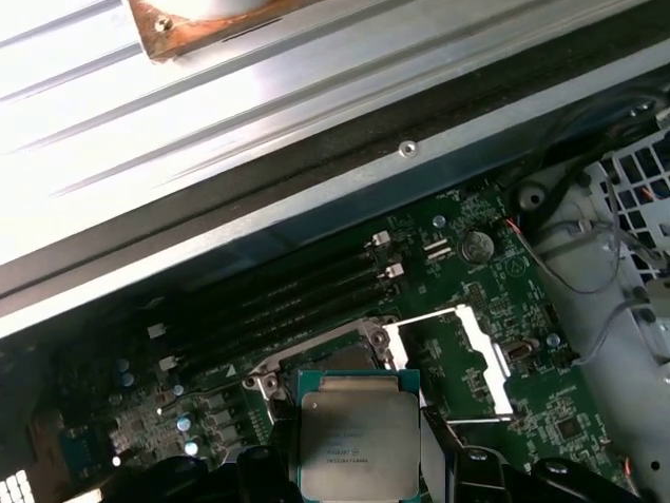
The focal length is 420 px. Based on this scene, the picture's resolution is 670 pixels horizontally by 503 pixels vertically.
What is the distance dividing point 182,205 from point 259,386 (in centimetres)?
16.9

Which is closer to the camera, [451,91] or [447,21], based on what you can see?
[451,91]

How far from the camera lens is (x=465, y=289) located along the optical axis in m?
0.26

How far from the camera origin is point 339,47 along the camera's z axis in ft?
0.97

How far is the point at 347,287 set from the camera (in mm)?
256

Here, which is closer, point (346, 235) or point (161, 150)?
point (346, 235)

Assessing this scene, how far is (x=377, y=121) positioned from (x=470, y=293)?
6.79 inches

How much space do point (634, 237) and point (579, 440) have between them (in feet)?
0.42

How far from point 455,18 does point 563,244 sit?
0.17m

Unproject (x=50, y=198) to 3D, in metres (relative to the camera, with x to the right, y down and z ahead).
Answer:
(-0.197, -0.037, 0.287)

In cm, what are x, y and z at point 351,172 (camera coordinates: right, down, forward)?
(0.5, -2.1, 11.3)

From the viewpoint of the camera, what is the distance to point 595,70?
11.4 cm

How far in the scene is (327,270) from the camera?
257mm

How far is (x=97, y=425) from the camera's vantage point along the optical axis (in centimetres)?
25.3

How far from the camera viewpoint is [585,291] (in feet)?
0.89

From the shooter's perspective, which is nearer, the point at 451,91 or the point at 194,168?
the point at 451,91

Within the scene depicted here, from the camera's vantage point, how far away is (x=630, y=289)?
271mm
